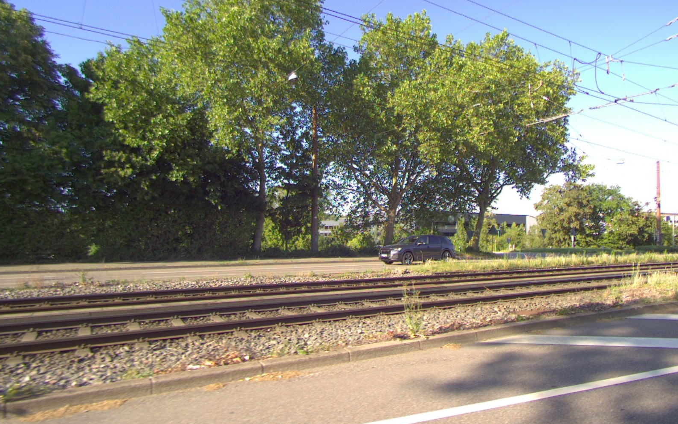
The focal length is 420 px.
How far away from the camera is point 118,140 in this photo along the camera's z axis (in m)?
24.0

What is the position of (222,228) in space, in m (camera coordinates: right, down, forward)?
(-7.54, 1.03, 27.39)

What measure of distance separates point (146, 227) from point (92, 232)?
2890 mm

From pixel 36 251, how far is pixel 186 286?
2035 centimetres

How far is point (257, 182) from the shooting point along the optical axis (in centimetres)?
2925

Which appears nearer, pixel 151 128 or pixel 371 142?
pixel 151 128

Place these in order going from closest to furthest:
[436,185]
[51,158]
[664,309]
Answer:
[664,309], [51,158], [436,185]

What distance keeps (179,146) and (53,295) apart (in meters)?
16.9

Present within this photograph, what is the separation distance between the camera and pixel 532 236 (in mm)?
75499

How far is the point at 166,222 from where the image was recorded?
2584 centimetres

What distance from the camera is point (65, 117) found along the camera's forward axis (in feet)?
78.6

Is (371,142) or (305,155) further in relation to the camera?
(305,155)

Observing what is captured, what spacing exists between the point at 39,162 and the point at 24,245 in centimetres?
419

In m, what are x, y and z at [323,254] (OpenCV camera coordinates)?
(-1.07, 2.86, 28.96)

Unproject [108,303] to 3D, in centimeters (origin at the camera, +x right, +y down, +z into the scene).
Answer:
(-433, 166, 792)

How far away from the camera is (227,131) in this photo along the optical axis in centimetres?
2135

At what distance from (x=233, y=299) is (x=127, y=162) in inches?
705

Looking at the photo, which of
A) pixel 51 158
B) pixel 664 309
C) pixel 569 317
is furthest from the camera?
pixel 51 158

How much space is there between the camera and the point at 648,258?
24.1 m

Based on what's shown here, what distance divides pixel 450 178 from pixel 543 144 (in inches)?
340

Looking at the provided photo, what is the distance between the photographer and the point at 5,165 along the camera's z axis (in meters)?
20.4

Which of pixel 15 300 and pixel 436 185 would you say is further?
pixel 436 185

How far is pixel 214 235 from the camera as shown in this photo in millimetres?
29395
